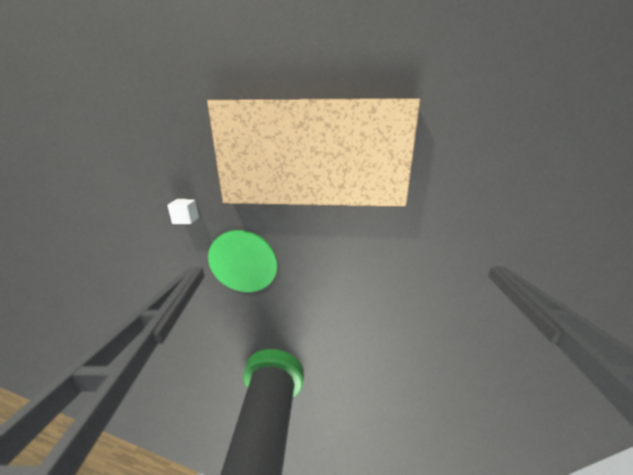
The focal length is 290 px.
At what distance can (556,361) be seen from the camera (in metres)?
0.393

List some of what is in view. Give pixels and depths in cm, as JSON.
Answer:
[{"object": "box", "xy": [315, 150], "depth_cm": 27.3}, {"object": "coaster", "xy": [242, 260], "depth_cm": 35.4}, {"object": "cube", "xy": [183, 211], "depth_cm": 31.2}]

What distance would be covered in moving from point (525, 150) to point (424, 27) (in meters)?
0.151

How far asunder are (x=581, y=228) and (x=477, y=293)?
0.126 m

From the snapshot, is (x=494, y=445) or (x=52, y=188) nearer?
(x=52, y=188)

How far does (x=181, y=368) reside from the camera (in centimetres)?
45.4

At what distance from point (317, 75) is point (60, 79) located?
25.4cm

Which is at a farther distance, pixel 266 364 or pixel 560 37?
pixel 266 364

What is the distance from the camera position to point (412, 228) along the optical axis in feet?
1.063

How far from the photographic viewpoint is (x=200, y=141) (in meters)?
0.299

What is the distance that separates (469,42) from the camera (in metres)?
0.247

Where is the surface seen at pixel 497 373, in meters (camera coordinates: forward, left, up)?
(0.410, -0.258, -0.194)

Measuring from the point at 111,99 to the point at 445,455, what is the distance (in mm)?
709

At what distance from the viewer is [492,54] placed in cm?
25.0

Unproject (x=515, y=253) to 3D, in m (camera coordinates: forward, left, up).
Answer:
(0.328, -0.228, -0.019)

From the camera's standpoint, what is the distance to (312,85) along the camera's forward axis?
10.62 inches

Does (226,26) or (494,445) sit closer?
(226,26)

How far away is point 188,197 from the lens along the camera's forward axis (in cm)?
32.8
